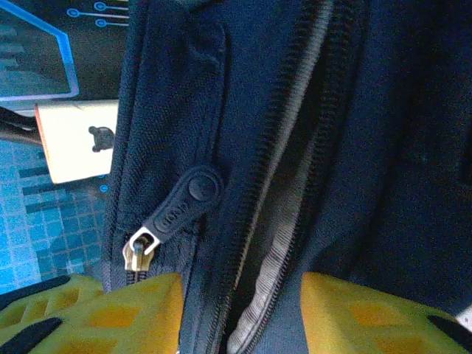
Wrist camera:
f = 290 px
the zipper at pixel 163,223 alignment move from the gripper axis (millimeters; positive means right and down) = [-25, -20]
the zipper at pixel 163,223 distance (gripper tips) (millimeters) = 32
